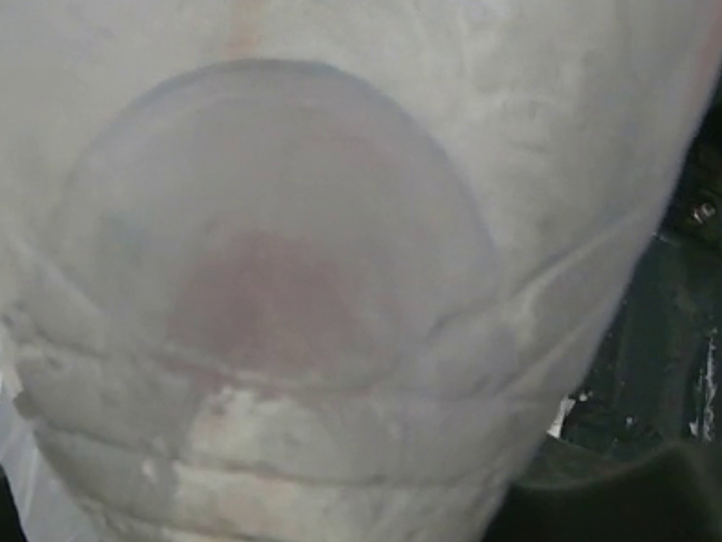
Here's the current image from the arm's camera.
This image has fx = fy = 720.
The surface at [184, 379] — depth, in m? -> It's about 0.062 meters away.
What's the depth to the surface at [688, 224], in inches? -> Depth: 17.0 inches.
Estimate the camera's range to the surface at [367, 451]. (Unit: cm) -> It's 6.5 centimeters away.
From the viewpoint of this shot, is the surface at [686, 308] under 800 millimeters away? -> Yep
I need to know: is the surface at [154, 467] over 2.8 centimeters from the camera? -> Yep
